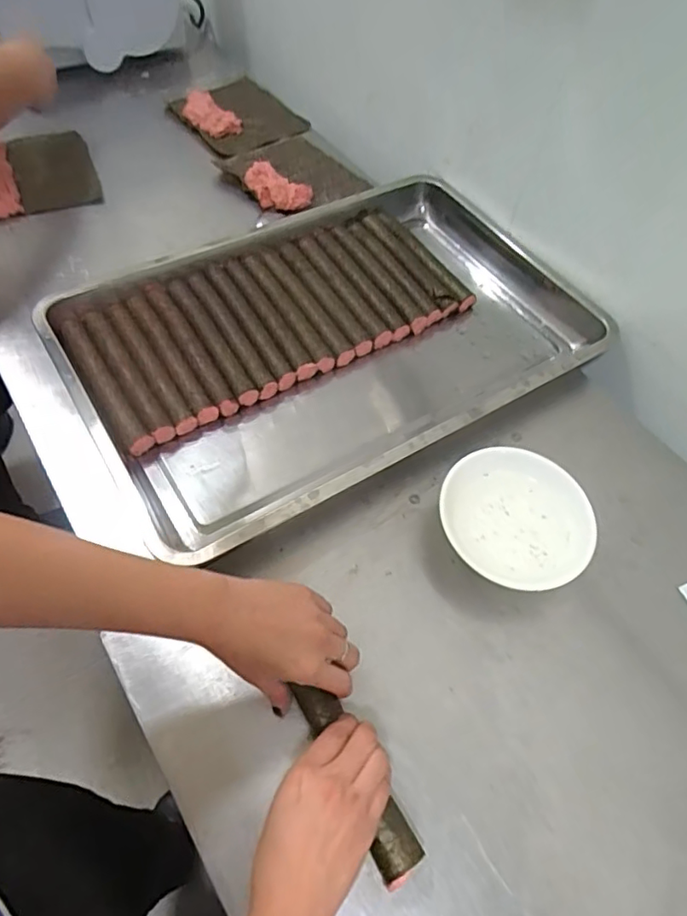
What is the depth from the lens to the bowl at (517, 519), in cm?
54.4
